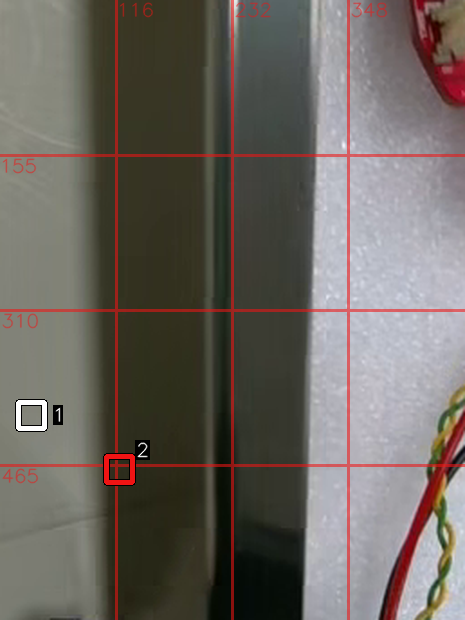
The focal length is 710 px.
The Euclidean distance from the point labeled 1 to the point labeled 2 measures 17 mm.
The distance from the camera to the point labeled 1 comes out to 105 mm.
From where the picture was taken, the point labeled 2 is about 112 mm away.
